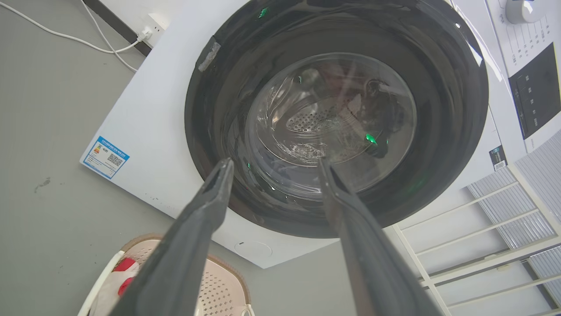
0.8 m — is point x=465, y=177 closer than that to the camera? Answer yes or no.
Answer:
yes
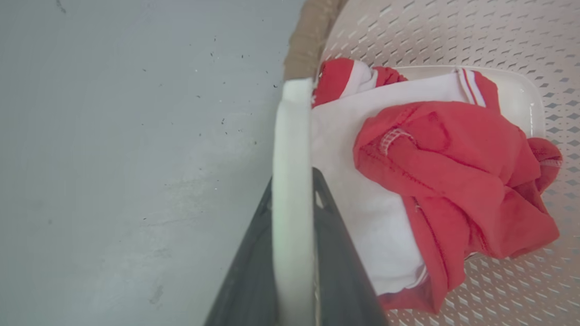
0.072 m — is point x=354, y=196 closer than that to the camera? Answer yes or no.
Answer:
no
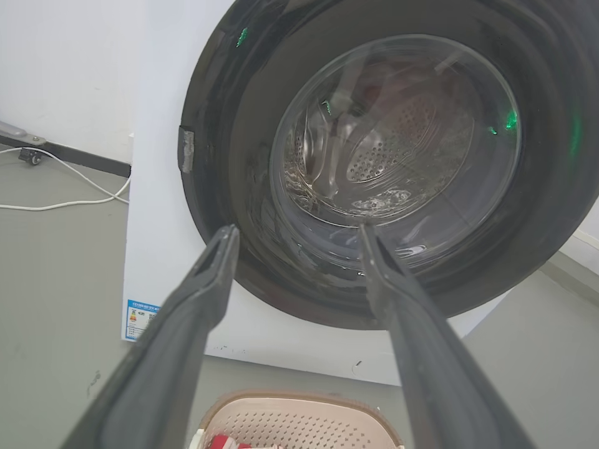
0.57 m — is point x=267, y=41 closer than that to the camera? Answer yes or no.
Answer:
yes
